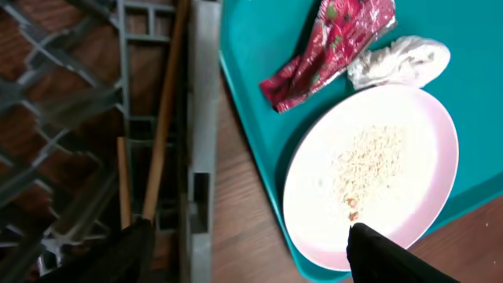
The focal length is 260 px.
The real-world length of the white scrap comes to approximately 3.1 in.
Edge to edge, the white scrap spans 1.4 in.
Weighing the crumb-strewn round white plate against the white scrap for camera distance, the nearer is the white scrap.
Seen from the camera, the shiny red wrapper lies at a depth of 7.1 in.
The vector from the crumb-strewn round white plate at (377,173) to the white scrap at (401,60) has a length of 4.2 in.
